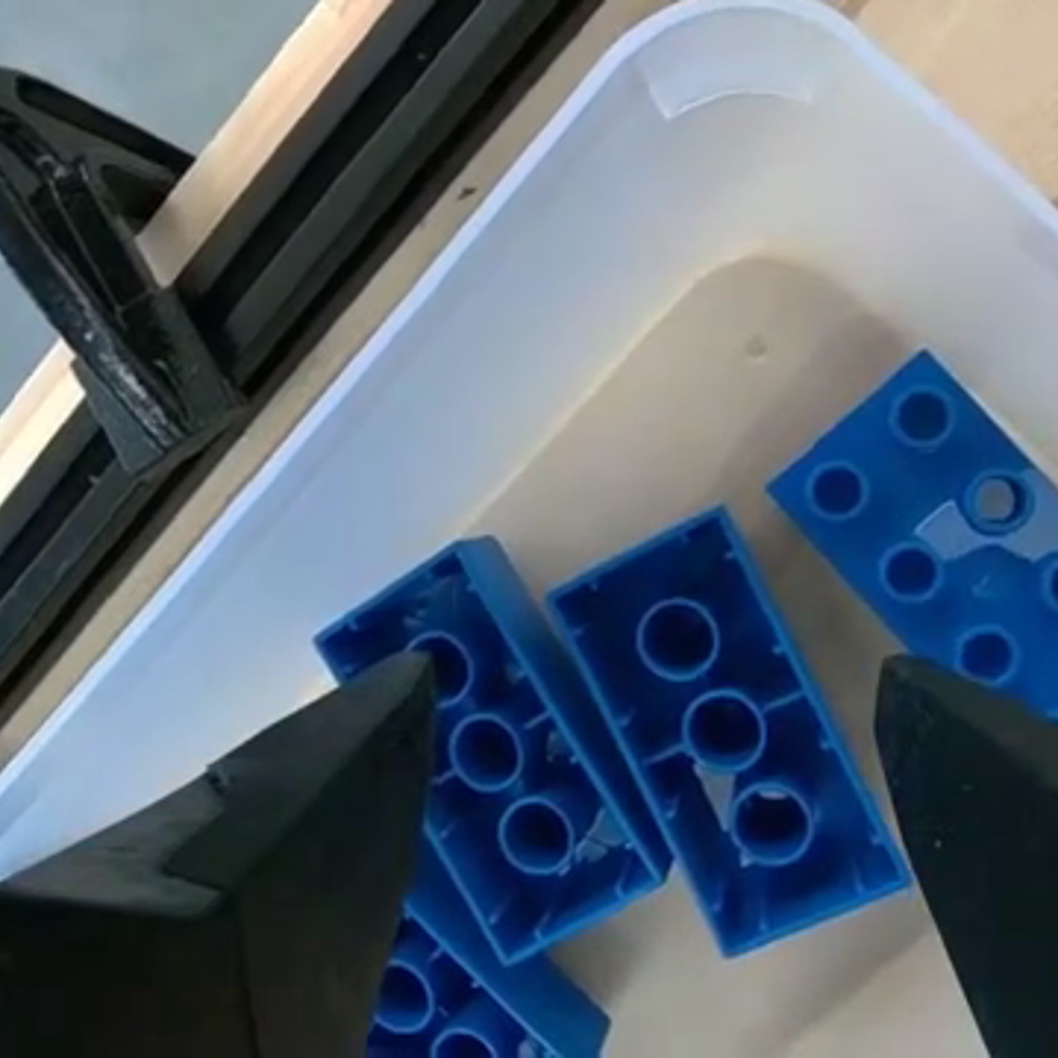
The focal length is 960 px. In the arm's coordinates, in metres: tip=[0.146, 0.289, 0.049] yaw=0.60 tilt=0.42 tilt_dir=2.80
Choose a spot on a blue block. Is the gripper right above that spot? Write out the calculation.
Blue block: pixel (733, 745)
Going straight down, the gripper lands at: (718, 655)
Offset right in the image ≈ 0.002 m
Offset up in the image ≈ -0.013 m
Image right, in the arm's axes = (cos(yaw), sin(yaw)) = (cos(0.60), sin(0.60)) = (0.825, 0.565)
Image up, in the arm's axes = (-sin(yaw), cos(yaw)) = (-0.565, 0.825)
Move = offset right × image right + offset up × image up = 0.002 × (0.825, 0.565) + (-0.013) × (-0.565, 0.825) = (0.009, -0.010) m
Goal = tip + move = (0.146, 0.289) + (0.009, -0.010) = (0.155, 0.279) m
Length of the move = √(0.009² + (-0.010)²) = 0.013 m
Lined up (within 0.02 m)? 0.013 < 0.02, so yes
